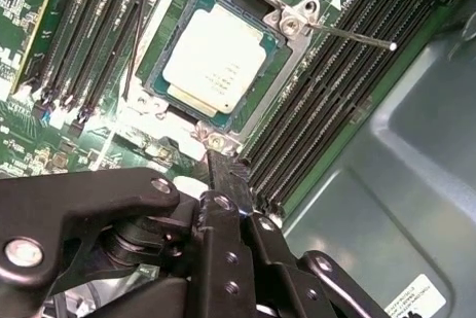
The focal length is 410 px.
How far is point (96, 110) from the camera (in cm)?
22.4
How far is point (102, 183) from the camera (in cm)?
10.0
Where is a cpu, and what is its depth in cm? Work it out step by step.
Location: (214, 58)
Edge pixels: (191, 100), (241, 18)
Apparent span = √((241 - 191)² + (100 - 18)²) = 96 px
True span ≈ 4.6 cm
Distance = focal length · true span / apparent span = 410 · 4.6 / 96 = 19.6 cm
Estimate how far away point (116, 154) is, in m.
0.237
